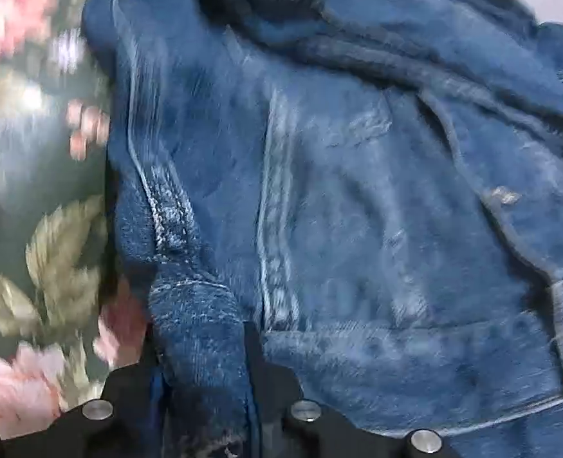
Please report the distance between the lens and the surface at [163, 75]. -> 13.1 centimeters
Please report the distance between the lens and the surface at [122, 238]. -> 10.4 centimeters
Please report the distance between the lens and the surface at [98, 53]. -> 13.2 centimeters
Please report the distance between the lens and the surface at [62, 357]. -> 11.5 centimeters
Please report the distance between the lens and the surface at [455, 17]. -> 28.1 centimeters
Please report the distance between the lens and the surface at [450, 229]. -> 17.4 centimeters
